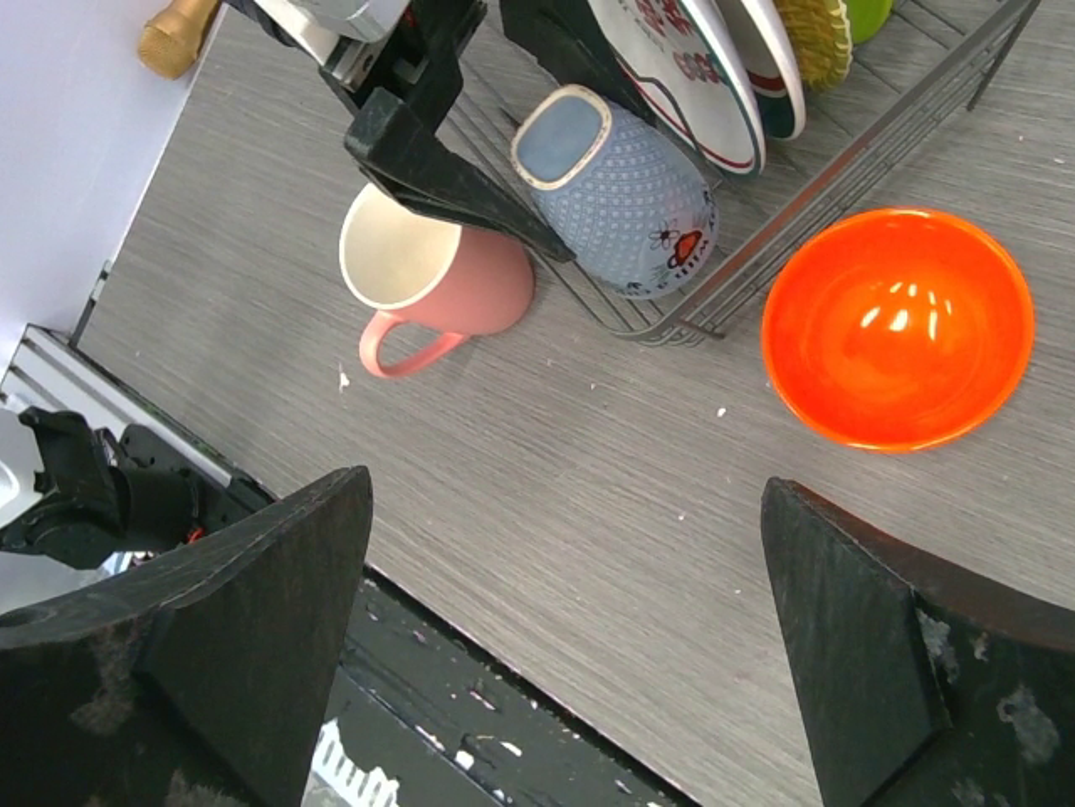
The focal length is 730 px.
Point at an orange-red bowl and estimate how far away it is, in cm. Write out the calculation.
Pixel: (899, 315)
Edge pixels: (897, 209), (897, 451)
Span in the image = 451 - 209 = 242 px
Real span ~ 11.0 cm
Depth = focal length * real span / span in the image = 730 * 11.0 / 242 = 33.2 cm
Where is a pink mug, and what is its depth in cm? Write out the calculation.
Pixel: (449, 295)
Edge pixels: (342, 268), (502, 329)
Span in the image = sqrt((502 - 342)**2 + (329 - 268)**2) = 171 px
Real span ~ 10.1 cm
Depth = focal length * real span / span in the image = 730 * 10.1 / 171 = 43.1 cm
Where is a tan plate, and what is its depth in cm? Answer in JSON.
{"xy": [825, 49], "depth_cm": 32.6}
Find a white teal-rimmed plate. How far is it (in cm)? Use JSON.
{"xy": [672, 66], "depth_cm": 35.6}
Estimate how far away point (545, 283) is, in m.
0.468
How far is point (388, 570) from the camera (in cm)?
48.4
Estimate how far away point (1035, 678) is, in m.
0.061
